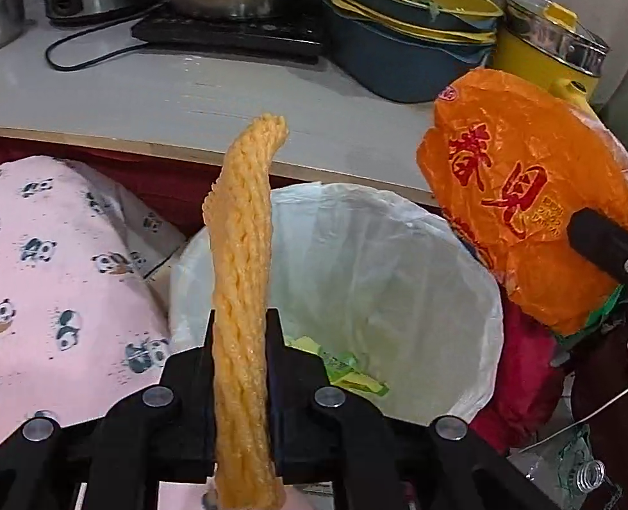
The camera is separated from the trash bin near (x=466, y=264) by 13 inches.
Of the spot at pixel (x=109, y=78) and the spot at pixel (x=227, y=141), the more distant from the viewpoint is the spot at pixel (x=109, y=78).
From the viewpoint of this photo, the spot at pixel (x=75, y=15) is 20 inches away.
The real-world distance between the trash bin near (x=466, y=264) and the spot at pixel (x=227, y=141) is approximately 10 inches.
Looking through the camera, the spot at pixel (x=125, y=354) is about 10 inches away.
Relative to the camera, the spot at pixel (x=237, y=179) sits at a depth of 4 inches.
